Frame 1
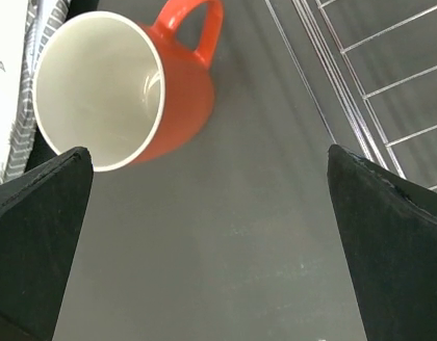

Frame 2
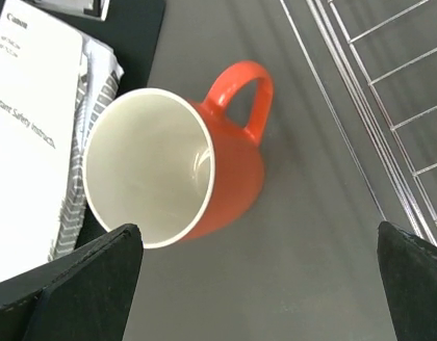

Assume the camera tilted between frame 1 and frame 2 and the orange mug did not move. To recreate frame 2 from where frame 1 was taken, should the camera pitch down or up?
up
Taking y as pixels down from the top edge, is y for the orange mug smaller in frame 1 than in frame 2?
yes
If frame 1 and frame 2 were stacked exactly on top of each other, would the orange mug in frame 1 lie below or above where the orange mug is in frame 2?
above
